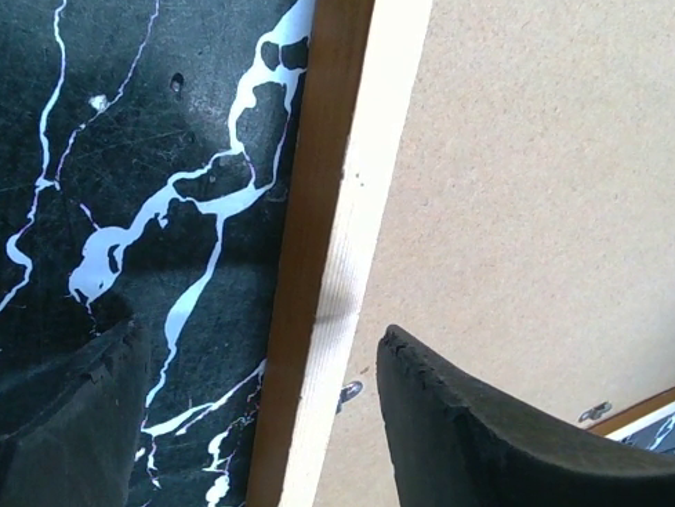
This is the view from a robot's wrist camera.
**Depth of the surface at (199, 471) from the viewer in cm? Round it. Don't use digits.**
nineteen centimetres

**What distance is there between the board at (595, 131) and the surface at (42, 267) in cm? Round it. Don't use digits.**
seventeen centimetres

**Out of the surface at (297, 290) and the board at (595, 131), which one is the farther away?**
the board at (595, 131)

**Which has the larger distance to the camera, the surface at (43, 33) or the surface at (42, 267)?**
the surface at (42, 267)

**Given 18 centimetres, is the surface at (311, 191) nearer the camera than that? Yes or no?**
yes

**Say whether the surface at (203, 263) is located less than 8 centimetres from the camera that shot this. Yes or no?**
no

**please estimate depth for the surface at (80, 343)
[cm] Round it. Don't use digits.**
fourteen centimetres

